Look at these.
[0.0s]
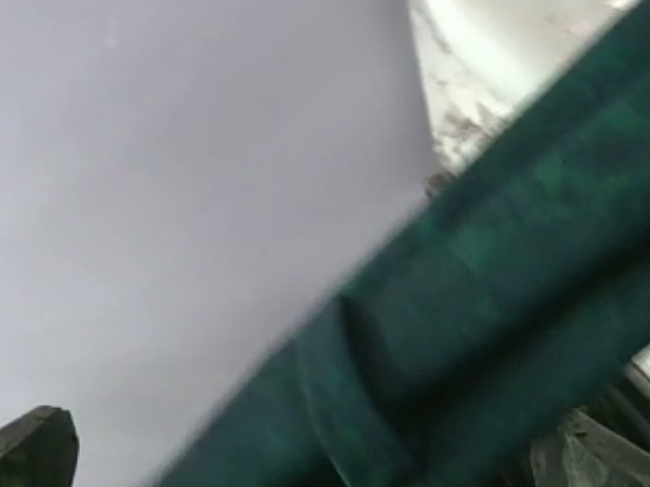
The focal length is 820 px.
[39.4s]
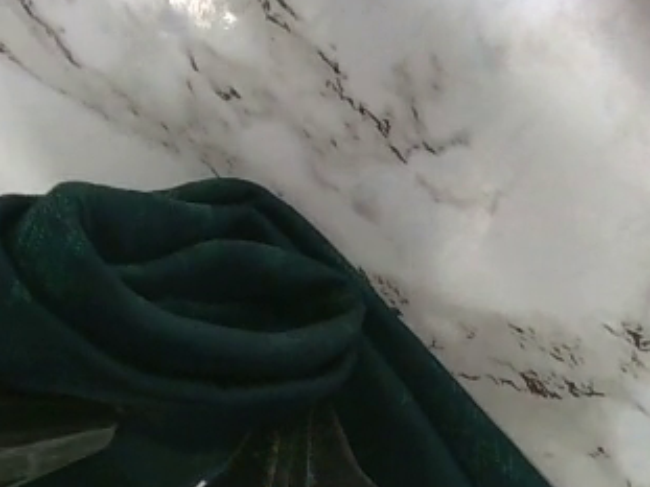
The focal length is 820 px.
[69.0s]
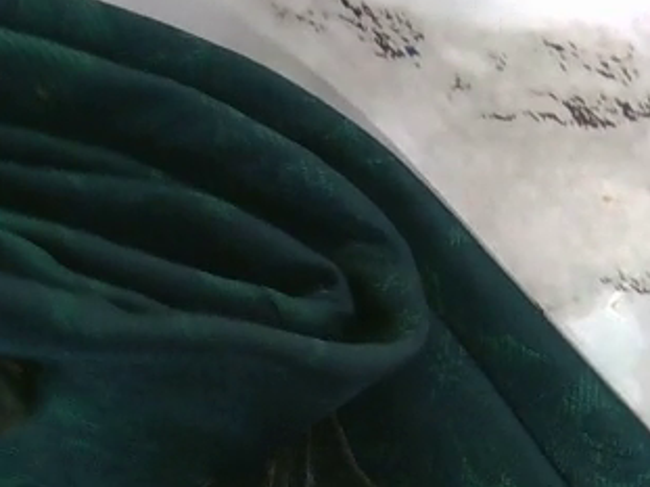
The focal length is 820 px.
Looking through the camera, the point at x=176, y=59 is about 4.3 inches away.
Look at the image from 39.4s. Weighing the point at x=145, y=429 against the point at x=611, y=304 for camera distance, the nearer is the point at x=145, y=429.
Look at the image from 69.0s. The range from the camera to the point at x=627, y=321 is 5.0 inches.
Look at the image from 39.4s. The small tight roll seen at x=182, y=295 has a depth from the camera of 4.3 inches.
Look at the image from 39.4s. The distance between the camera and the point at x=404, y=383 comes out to 5.5 inches.
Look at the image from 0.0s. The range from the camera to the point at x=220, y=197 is 26.8 inches.
